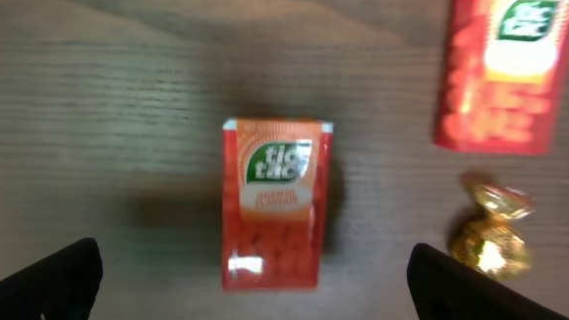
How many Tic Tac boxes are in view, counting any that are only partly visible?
Two boxes.
How far to the left or right of where the gripper is pointing is the gold-wrapped candy near [495, 232]?
4 inches right
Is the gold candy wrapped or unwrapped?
The gold candy is wrapped.
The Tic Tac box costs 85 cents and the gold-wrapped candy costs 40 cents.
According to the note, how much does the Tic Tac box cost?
85 cents.
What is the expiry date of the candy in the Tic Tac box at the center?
Can't tell from the photo.
